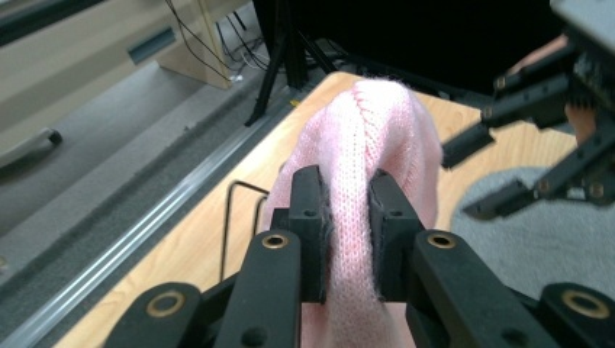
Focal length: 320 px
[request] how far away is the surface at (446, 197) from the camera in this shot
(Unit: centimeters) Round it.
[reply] Looks like 40 cm.
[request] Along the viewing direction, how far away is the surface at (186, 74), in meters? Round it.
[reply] The camera is 1.74 m from the surface at (186, 74).
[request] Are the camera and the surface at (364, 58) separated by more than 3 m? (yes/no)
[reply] No
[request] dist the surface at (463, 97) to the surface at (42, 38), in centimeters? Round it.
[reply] ~152 cm
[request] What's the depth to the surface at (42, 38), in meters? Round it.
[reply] The surface at (42, 38) sits about 0.95 m away.
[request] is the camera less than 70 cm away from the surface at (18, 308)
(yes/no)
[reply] No
